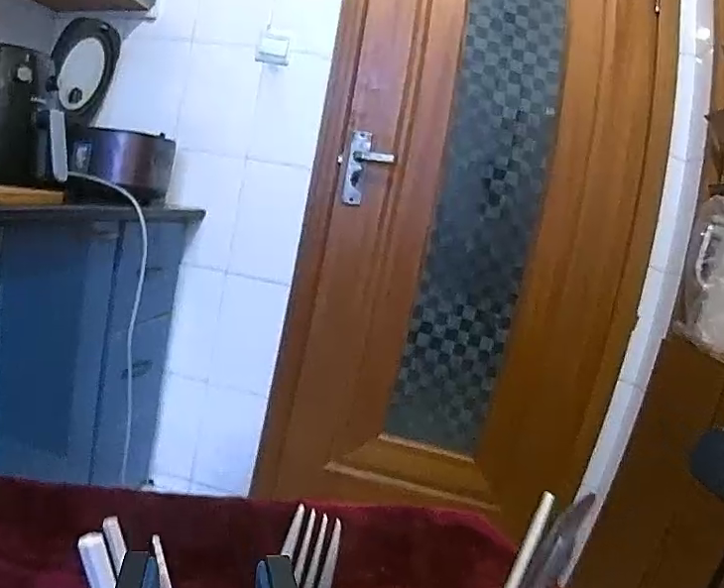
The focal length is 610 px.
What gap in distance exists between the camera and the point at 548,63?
1.418 meters

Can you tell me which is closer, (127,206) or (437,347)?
(127,206)

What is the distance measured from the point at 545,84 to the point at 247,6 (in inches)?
29.89

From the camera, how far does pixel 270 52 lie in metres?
1.460

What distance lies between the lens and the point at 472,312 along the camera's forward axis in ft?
4.900

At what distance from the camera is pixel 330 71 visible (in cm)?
144.7

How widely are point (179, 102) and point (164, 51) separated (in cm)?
15.5

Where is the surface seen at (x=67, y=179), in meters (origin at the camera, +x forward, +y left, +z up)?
(1.081, 0.552, 0.241)

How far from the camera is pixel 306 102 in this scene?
1.474 metres

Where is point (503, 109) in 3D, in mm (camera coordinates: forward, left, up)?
(1435, -359, 455)

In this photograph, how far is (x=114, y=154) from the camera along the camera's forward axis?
1258mm

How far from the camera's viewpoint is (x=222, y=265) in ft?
5.017

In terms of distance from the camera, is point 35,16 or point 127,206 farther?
point 35,16

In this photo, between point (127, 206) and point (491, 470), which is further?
point (491, 470)

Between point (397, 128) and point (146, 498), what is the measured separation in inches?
46.19

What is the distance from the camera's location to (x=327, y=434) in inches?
60.21

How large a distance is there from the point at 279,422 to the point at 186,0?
1.147 metres
